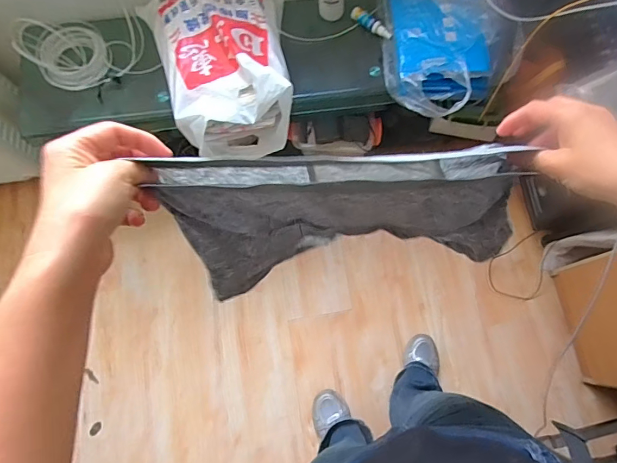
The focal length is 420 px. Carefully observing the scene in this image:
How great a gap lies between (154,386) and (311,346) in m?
0.461

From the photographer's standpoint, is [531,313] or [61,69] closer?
[61,69]

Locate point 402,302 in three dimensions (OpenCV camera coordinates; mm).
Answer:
(288, 217, 1249)

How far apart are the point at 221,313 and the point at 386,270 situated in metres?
0.511

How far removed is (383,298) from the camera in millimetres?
1256

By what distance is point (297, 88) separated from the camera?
113.0cm

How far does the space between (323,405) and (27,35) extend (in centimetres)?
117.9

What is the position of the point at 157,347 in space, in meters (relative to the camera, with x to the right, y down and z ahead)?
(-0.439, 0.341, 1.281)

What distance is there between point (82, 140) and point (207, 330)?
1.055 metres

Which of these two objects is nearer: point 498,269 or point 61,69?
point 61,69

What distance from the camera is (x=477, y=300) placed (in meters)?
1.230

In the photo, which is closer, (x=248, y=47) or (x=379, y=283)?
(x=248, y=47)

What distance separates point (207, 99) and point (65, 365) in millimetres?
769

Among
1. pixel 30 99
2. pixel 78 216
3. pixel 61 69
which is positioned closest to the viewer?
pixel 78 216

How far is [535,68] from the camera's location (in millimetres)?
1040

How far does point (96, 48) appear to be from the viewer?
1065mm

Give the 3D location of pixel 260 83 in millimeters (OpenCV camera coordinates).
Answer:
(-93, -298, 856)

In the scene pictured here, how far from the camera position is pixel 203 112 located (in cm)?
92.8

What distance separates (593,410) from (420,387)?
1.737ft

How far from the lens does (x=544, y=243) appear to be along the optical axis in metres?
1.253

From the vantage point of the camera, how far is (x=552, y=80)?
1.040 meters

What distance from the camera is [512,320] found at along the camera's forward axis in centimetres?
121.1

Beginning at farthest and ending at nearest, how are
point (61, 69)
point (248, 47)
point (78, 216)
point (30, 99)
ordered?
point (30, 99) > point (61, 69) > point (248, 47) > point (78, 216)
